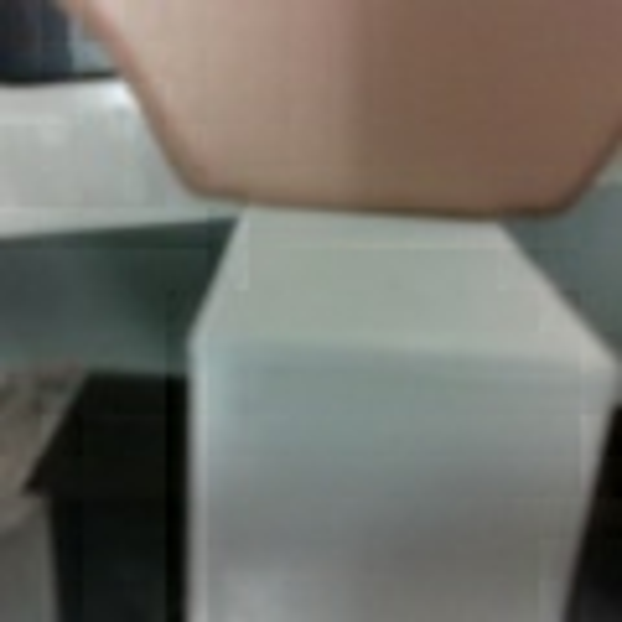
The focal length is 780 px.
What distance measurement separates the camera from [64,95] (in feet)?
0.253

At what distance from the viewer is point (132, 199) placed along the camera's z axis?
0.077 meters

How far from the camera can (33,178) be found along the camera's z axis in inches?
3.07

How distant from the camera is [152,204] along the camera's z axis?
0.254 ft

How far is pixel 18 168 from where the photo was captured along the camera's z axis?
78mm

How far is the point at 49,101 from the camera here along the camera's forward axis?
0.077 metres

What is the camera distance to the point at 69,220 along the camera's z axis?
78 millimetres

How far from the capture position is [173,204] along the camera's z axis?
0.077 metres

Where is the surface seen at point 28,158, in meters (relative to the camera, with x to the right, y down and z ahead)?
(-0.030, -0.017, 0.078)

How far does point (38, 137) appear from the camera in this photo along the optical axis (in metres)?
0.077
